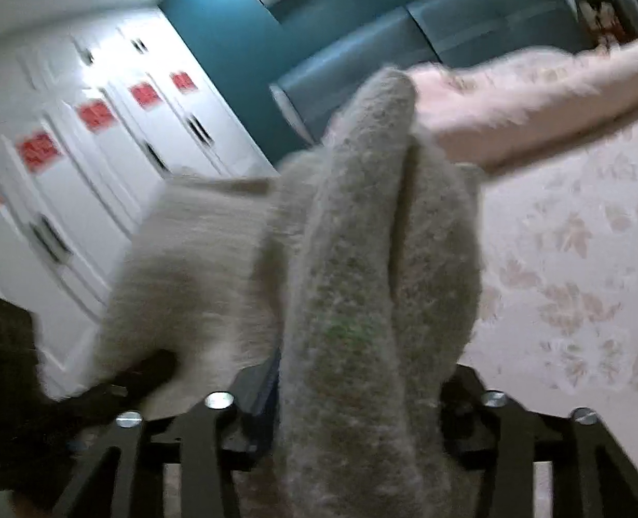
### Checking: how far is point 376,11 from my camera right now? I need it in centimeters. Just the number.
141.9

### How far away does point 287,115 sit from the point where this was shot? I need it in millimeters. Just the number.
1882

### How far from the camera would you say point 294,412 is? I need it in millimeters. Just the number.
76

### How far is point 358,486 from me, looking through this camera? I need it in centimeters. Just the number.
6.7

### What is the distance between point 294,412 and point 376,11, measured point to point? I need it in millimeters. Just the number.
2019

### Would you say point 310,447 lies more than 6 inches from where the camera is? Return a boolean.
False

